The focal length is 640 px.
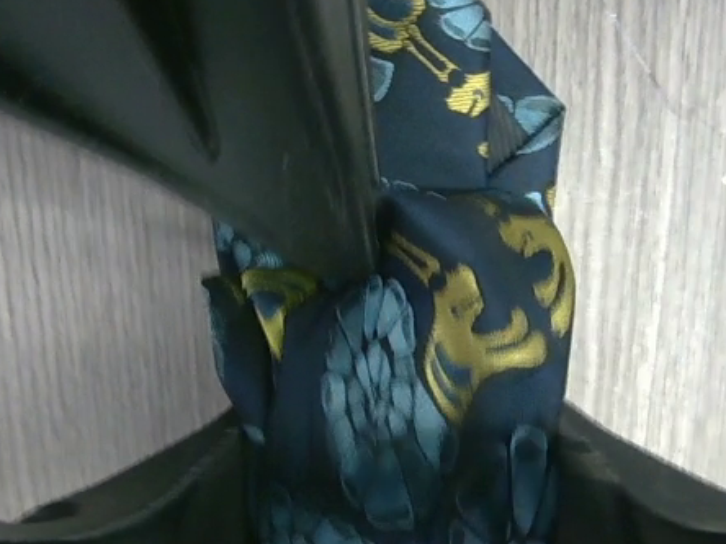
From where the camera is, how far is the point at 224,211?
109mm

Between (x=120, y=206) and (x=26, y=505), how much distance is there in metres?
0.079

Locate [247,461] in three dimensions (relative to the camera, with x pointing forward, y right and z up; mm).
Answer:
(110, -19, -32)

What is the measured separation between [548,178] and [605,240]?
40 millimetres

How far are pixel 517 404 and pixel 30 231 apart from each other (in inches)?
4.67

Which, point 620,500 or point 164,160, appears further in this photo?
point 164,160

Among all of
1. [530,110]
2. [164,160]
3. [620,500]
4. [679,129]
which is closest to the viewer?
[620,500]

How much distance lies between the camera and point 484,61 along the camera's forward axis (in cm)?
13.0

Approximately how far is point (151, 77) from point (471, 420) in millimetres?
67

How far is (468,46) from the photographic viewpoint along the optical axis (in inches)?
5.09

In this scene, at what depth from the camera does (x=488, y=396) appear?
0.100m

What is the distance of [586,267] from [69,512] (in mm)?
123

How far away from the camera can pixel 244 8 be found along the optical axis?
7.3 centimetres

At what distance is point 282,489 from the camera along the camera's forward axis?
0.109m

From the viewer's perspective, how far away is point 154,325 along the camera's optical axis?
0.517ft

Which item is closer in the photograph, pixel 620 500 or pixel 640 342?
pixel 620 500

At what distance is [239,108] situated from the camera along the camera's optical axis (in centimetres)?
8.8

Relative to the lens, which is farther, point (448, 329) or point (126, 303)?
point (126, 303)

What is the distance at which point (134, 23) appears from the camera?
77mm

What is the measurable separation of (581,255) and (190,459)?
10.4cm

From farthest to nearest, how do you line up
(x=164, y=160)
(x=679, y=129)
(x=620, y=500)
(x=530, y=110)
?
(x=679, y=129) > (x=530, y=110) > (x=164, y=160) > (x=620, y=500)

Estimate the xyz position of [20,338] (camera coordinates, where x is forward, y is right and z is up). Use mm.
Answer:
(158, -81, -16)

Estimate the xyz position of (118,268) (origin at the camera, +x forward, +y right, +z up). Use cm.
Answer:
(15.6, -5.7, 0.1)
